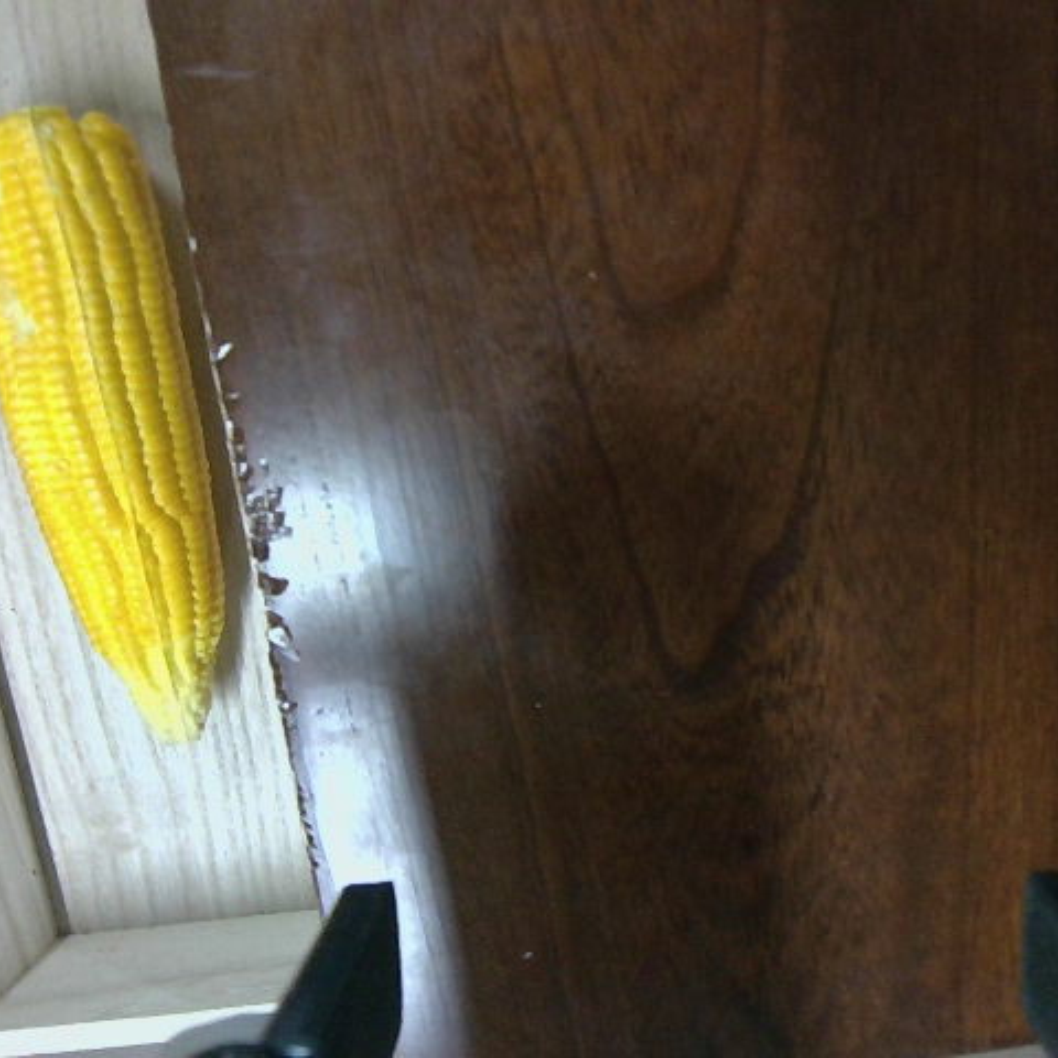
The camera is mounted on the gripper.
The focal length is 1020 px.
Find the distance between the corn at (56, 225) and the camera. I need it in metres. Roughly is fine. That's 0.26 metres.
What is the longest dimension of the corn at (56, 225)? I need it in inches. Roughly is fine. My estimate is 7 inches.
